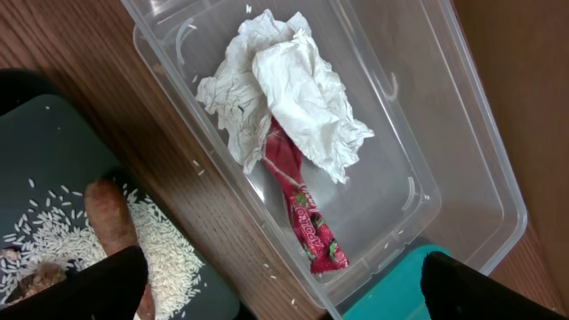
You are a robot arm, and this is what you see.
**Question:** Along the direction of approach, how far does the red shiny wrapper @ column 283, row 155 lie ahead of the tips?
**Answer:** around 5.9 inches

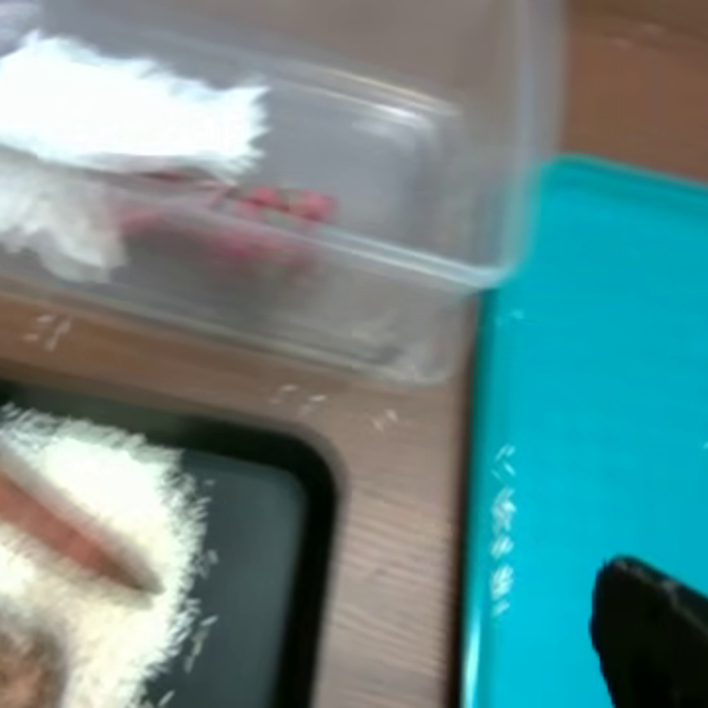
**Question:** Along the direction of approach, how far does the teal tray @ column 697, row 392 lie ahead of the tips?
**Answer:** around 8.7 inches

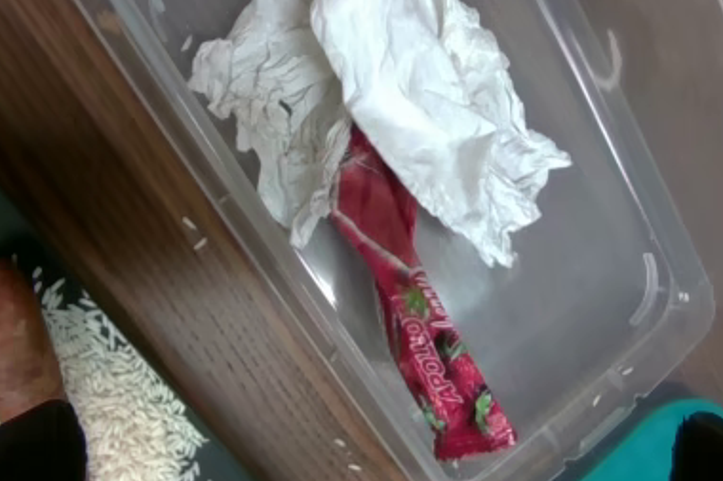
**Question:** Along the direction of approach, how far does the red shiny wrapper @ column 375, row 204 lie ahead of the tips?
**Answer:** around 6.0 inches

